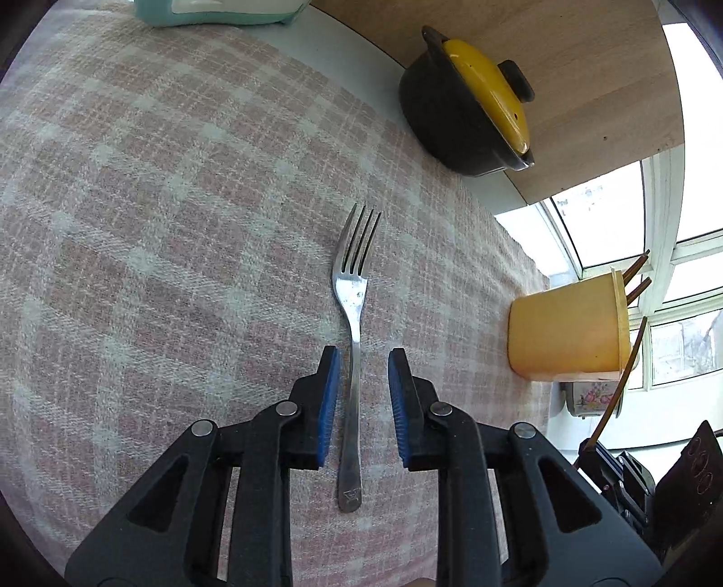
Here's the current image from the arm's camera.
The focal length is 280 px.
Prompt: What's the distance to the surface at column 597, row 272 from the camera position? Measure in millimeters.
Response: ~777 mm

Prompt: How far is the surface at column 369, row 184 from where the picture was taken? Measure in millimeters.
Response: ~182 mm

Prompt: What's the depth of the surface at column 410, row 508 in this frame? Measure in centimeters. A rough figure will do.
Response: ~15 cm

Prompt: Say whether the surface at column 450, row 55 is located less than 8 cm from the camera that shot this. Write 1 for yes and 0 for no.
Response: 0

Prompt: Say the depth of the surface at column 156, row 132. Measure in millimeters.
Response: ~96 mm

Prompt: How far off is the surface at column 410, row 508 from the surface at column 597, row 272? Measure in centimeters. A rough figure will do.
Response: ~108 cm

